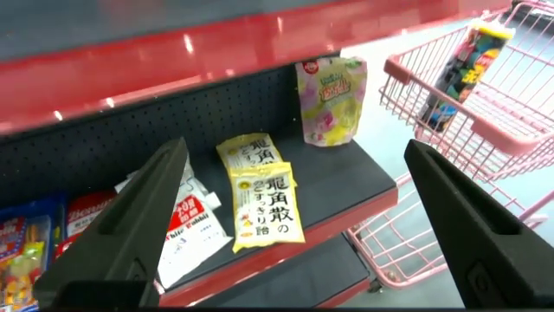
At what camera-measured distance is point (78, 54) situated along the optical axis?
186 mm

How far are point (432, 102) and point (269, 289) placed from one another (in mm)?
663

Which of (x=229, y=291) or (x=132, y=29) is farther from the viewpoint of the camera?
(x=229, y=291)

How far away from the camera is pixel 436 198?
0.10 m

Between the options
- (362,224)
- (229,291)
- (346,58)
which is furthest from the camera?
(362,224)

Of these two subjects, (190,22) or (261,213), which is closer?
(190,22)

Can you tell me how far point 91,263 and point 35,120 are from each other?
0.17m

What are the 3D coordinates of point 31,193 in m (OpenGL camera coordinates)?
(-0.479, -0.062, -0.556)

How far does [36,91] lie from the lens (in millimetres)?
183

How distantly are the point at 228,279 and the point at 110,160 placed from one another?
0.34 metres

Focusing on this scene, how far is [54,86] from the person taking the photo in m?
0.19

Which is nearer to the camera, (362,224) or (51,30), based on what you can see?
(51,30)

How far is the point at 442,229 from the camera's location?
0.10 metres

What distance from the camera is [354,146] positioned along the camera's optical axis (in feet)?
2.31

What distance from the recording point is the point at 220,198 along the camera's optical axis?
1.938ft

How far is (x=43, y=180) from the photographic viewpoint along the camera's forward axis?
0.55 meters

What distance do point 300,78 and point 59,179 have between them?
0.54 m

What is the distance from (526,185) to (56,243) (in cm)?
179.0

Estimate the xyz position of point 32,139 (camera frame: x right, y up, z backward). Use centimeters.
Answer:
(-42.6, 3.9, -49.5)

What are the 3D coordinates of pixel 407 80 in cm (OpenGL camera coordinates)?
(25.8, 16.0, -55.2)

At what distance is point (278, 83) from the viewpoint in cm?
65.3

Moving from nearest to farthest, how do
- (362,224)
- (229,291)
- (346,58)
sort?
1. (346,58)
2. (229,291)
3. (362,224)

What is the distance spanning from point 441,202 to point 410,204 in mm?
1219
